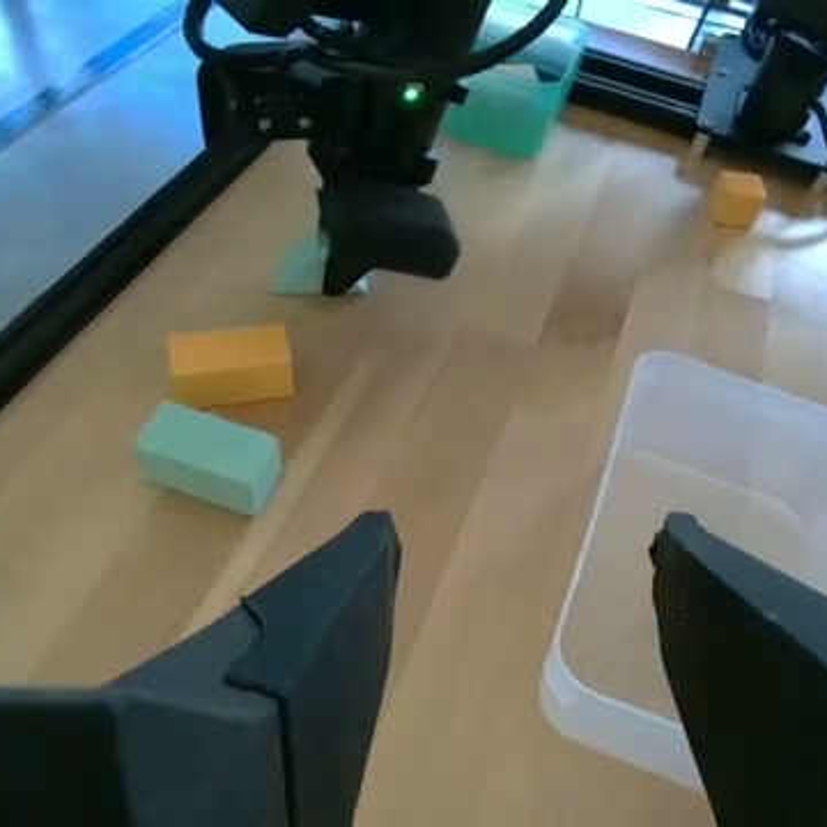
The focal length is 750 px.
Is the orange block near [228, 364] narrow enough for the jaws at an opening of 8.6 centimetres?
yes
camera fixed. does the orange block near [228, 364] move left or right to get centred horizontally?
right
Is the blue block near [207, 458] narrow enough to grasp if the fingers open to 9 centimetres?
yes
